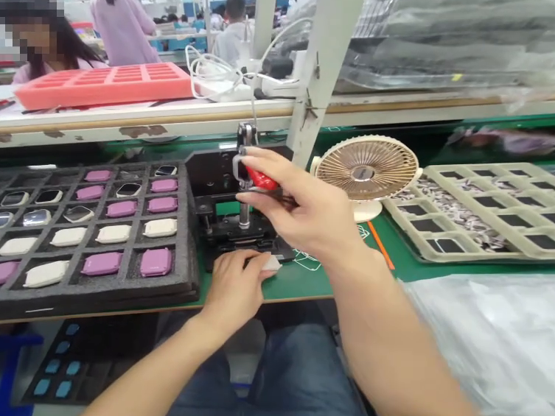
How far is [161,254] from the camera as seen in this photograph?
27.9 centimetres

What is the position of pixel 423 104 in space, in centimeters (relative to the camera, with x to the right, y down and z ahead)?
(24.4, -24.0, 49.5)

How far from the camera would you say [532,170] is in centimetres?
66.2

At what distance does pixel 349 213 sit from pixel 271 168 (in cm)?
9.2

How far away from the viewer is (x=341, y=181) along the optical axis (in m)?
0.506

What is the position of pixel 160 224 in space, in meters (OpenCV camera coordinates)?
(-0.177, 0.034, 0.323)

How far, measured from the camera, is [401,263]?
1.526ft

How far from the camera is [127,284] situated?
232 mm

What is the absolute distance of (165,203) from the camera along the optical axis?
36.5 cm

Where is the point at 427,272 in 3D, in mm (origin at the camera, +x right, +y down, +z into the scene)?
(237, 143, 454)

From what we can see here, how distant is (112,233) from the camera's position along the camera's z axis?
11.96 inches

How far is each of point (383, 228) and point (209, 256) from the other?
35.5cm

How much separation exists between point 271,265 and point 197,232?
14.4cm

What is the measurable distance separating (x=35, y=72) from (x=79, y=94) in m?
0.699

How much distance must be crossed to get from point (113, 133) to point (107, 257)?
0.292 meters

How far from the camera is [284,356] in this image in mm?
489

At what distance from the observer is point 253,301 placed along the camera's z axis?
1.043ft
